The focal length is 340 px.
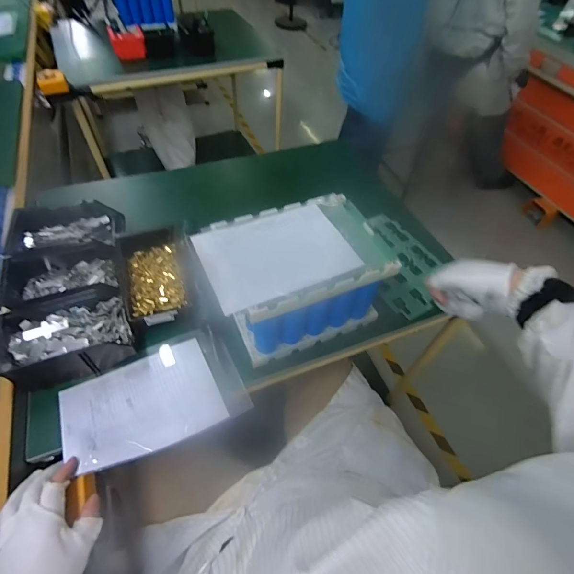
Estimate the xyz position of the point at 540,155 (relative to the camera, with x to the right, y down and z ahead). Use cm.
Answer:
(133.5, -69.2, 180.4)

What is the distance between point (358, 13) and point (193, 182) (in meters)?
1.048

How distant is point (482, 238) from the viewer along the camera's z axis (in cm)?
214.2

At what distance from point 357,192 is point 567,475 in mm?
920

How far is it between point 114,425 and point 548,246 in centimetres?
218.0

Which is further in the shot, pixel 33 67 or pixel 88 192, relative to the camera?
pixel 33 67

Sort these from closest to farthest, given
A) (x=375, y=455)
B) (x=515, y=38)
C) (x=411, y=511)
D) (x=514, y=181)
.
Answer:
1. (x=411, y=511)
2. (x=375, y=455)
3. (x=515, y=38)
4. (x=514, y=181)

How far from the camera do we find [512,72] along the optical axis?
1.402 m

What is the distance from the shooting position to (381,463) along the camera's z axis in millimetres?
473

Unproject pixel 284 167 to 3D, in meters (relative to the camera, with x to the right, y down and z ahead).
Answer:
(-0.007, -0.364, 1.043)

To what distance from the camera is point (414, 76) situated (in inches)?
58.43

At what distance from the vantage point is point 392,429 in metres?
0.563

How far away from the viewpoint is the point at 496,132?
63.70 inches

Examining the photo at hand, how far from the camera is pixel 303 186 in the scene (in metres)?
1.081

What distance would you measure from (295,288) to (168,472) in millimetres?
369

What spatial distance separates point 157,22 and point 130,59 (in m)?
0.287

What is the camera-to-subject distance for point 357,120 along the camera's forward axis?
5.304 ft

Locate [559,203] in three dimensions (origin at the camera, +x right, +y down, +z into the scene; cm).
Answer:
(143.0, -43.9, 180.0)

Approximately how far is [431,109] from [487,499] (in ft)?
5.637

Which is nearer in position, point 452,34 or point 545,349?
point 545,349

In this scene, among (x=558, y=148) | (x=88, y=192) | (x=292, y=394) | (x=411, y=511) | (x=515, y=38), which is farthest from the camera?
(x=558, y=148)

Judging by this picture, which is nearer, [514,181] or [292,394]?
[292,394]

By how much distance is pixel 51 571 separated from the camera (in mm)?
338
